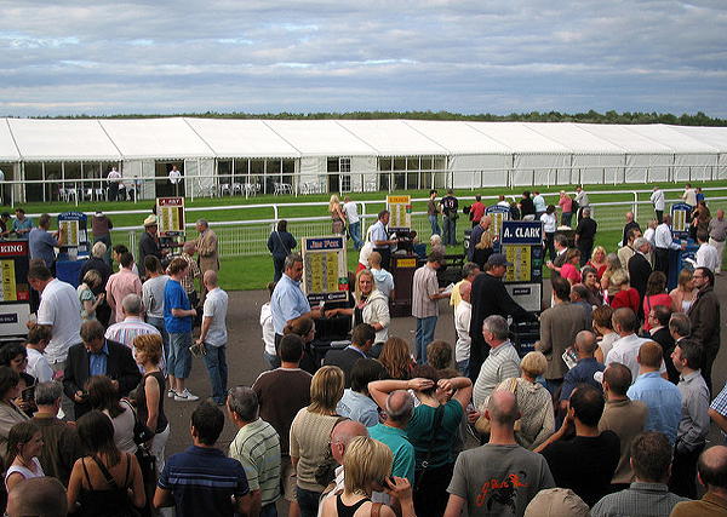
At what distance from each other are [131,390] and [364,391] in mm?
2582

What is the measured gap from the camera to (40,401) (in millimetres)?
6047

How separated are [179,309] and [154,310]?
42.9 inches

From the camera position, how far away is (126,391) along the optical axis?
25.0 feet

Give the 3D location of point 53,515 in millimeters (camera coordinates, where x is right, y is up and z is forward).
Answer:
(-1544, -1281, 4102)

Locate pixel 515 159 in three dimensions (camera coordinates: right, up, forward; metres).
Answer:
(9.08, 5.93, 49.09)

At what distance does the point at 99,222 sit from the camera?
18594mm

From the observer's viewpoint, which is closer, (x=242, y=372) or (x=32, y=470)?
(x=32, y=470)

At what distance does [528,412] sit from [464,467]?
1685mm

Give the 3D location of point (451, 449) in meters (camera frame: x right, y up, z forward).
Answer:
(0.66, -1.45, 6.21)

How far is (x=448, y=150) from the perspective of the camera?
46.3 m

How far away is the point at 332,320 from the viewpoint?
10.1m

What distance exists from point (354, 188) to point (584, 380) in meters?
38.5

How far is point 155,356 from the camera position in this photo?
23.9ft

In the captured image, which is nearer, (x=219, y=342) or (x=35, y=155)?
(x=219, y=342)

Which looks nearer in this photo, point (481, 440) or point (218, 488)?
point (218, 488)

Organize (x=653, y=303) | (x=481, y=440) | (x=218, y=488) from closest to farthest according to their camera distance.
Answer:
(x=218, y=488)
(x=481, y=440)
(x=653, y=303)

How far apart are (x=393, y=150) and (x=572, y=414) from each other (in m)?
40.0

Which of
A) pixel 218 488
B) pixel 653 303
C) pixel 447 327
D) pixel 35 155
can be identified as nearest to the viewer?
pixel 218 488

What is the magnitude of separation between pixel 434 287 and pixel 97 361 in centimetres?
569

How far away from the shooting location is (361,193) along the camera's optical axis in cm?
4481

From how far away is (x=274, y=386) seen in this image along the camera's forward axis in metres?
6.91

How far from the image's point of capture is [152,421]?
23.4ft
